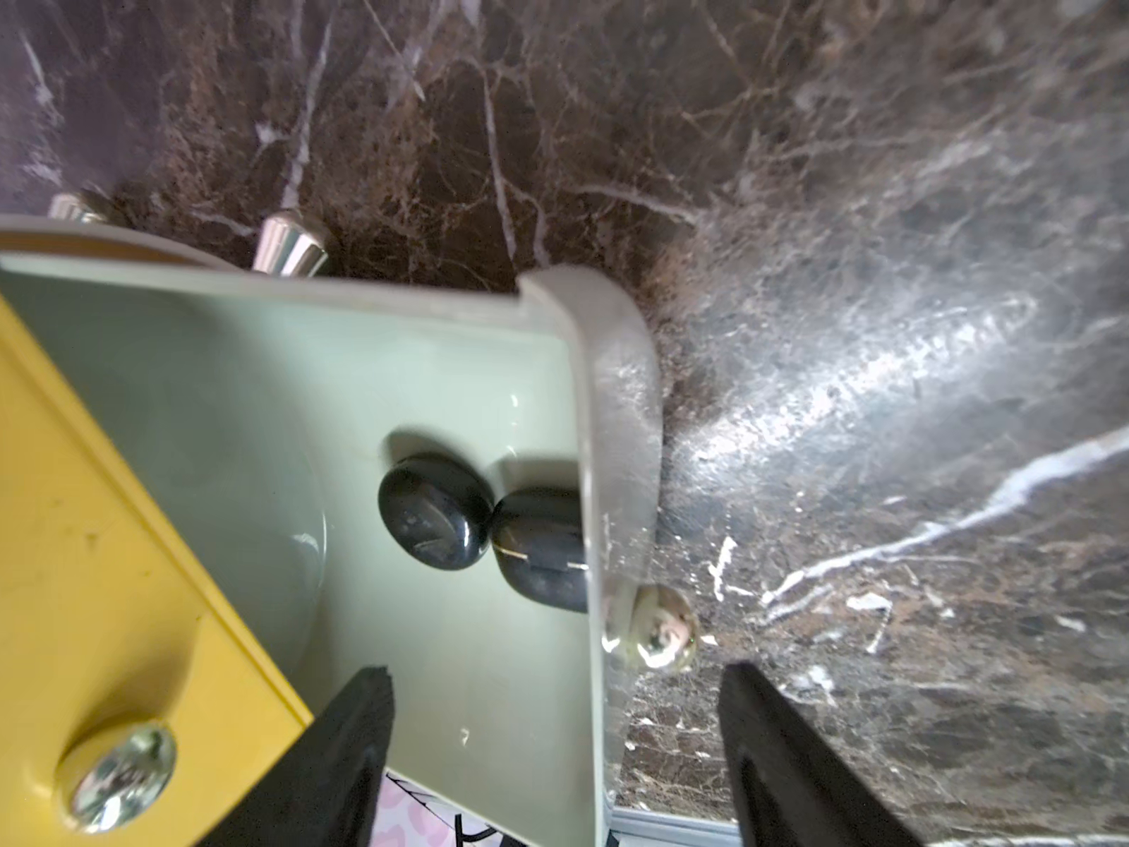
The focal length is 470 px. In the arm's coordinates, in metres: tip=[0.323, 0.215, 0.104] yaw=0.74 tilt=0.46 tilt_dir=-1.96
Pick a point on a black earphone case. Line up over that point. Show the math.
Black earphone case: pixel (436, 513)
Going straight down, the gripper lands at: (666, 420)
Gap right in the picture ≈ -0.071 m
Gap up in the picture ≈ -0.034 m
Picture right, in the arm's axes = (cos(yaw), sin(yaw)) = (cos(0.74), sin(0.74)) = (0.738, 0.674)
Picture up, in the arm's axes = (-sin(yaw), cos(yaw)) = (-0.674, 0.738)
Move = gap right × picture right + gap up × picture up = -0.071 × (0.738, 0.674) + (-0.034) × (-0.674, 0.738) = (-0.029, -0.073) m
Goal = tip + move = (0.323, 0.215) + (-0.029, -0.073) = (0.294, 0.142) m
Length of the move = √((-0.029)² + (-0.073)²) = 0.079 m
Lined up before the move (within 0.02 m)? 0.079 ≥ 0.02, so no
